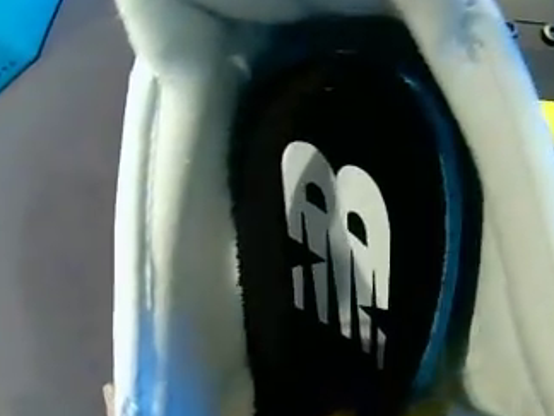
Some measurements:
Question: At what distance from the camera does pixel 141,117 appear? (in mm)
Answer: About 62 millimetres

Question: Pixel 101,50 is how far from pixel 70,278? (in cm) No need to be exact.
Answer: About 15 centimetres

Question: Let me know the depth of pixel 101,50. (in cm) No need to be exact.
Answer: About 22 centimetres

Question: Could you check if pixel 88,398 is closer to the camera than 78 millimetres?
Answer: No

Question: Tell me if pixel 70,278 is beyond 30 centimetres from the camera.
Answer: No

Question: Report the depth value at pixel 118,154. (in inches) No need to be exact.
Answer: About 7 inches

